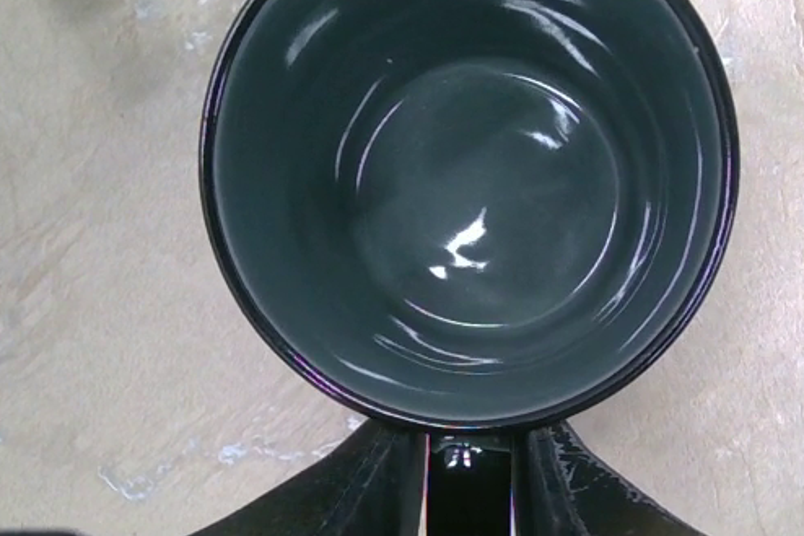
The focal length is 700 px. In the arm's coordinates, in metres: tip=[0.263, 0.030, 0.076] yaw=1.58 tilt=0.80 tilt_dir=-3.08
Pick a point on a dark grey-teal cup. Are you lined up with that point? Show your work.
Dark grey-teal cup: pixel (469, 170)
Going straight down, the gripper lands at: (470, 413)
Gap right in the image ~ -0.002 m
Gap up in the image ~ 0.052 m
Image right, in the arm's axes = (cos(yaw), sin(yaw)) = (cos(1.58), sin(1.58)) = (-0.009, 1.000)
Image up, in the arm's axes = (-sin(yaw), cos(yaw)) = (-1.000, -0.009)
Move = gap right * image right + gap up * image up = -0.002 * (-0.009, 1.000) + 0.052 * (-1.000, -0.009) = (-0.052, -0.002) m
Goal = tip + move = (0.263, 0.030) + (-0.052, -0.002) = (0.211, 0.028) m
Distance to move = sqrt((-0.052)**2 + (-0.002)**2) = 0.052 m
Lined up (within 0.02 m)? 0.052 >= 0.02, so no
